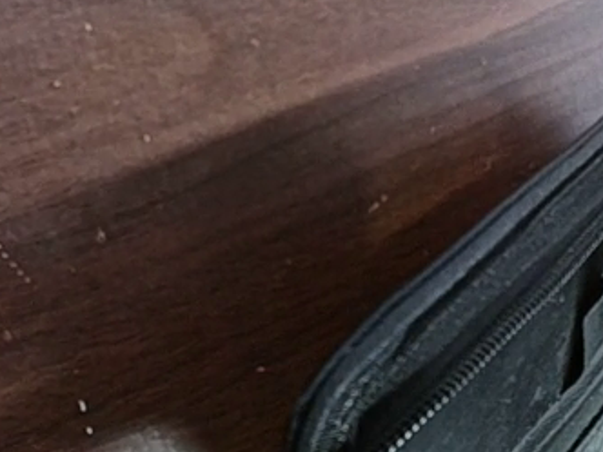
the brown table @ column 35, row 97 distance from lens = 12 centimeters
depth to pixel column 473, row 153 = 19 centimeters
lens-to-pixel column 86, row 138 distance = 13 centimeters
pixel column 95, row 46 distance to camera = 13 centimeters
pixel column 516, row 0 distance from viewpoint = 20 centimeters
